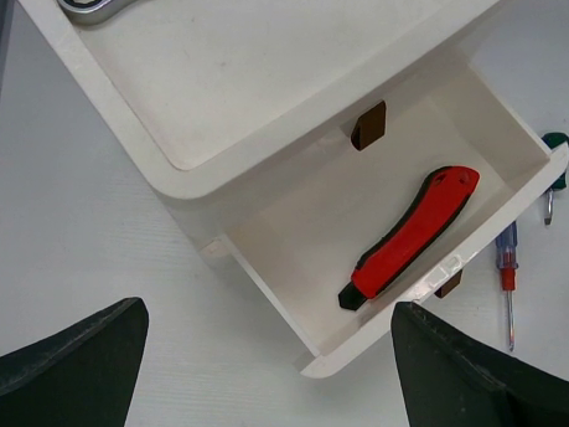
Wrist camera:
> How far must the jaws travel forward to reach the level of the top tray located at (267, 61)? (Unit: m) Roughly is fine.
0.17 m along the approach axis.
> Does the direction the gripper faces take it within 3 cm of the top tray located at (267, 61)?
yep
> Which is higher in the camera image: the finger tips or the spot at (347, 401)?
The finger tips are higher in the camera image.
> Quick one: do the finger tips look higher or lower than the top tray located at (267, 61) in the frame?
The finger tips are lower in the frame.
